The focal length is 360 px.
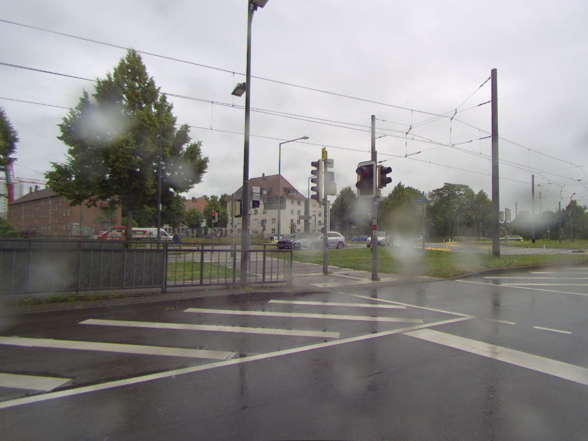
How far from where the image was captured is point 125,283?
22.8 feet

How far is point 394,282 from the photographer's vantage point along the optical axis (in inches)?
361

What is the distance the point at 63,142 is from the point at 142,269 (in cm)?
2534

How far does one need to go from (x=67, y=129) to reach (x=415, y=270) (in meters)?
26.8

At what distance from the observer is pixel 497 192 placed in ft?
53.2

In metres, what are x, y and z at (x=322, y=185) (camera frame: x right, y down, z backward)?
(0.96, -1.14, -12.12)

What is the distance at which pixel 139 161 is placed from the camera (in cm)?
2768

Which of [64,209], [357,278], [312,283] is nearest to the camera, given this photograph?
[312,283]

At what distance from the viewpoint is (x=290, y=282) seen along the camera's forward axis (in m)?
8.52

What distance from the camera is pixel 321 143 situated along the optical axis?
12.4 meters

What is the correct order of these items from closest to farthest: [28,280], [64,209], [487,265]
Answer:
[28,280] → [487,265] → [64,209]

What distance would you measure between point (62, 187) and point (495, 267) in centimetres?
2768

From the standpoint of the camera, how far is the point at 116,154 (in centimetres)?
2607

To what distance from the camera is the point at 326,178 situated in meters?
12.4

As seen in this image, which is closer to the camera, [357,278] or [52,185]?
[357,278]

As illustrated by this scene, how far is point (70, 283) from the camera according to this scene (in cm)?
648

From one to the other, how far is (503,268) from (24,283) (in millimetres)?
12492

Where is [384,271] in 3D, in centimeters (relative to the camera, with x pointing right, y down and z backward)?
(292, 155, -1140)

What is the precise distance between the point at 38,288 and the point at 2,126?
25.2 m

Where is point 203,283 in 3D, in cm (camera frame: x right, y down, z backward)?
(-190, 129, -780)

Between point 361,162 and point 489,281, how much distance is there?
180 inches

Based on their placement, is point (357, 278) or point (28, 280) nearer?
point (28, 280)

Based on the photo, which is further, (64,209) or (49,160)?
(64,209)
